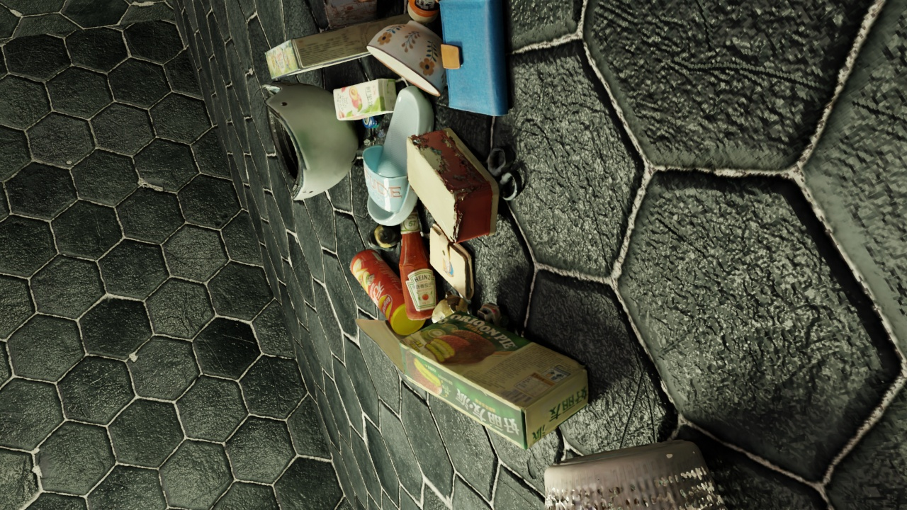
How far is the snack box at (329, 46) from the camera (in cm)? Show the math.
Opposite edges: (265, 56), (407, 21)
Physical span parallel to the image plane ≈ 21.8 cm
Span in the image = √((407 - 265)² + (56 - 21)²) = 146 px
Focal length ≈ 650 px
Depth = focal length × physical span / span in the image = 650 × 21.8 / 146 = 97.1 cm
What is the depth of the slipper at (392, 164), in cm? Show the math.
Opposite edges: (412, 85), (379, 225)
Physical span parallel to the image plane ≈ 22.2 cm
Span in the image = √((412 - 379)² + (225 - 85)²) = 144 px
Depth = focal length × physical span / span in the image = 650 × 22.2 / 144 = 100.2 cm
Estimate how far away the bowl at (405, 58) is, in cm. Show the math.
Opposite edges: (370, 40), (443, 90)
Physical span parallel to the image plane ≈ 11.6 cm
Span in the image = √((443 - 370)² + (90 - 40)²) = 88 px
Depth = focal length × physical span / span in the image = 650 × 11.6 / 88 = 85.7 cm
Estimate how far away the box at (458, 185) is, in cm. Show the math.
Opposite edges: (419, 134), (489, 234)
Physical span parallel to the image plane ≈ 16.3 cm
Span in the image = √((489 - 419)² + (234 - 134)²) = 122 px
Depth = focal length × physical span / span in the image = 650 × 16.3 / 122 = 86.8 cm
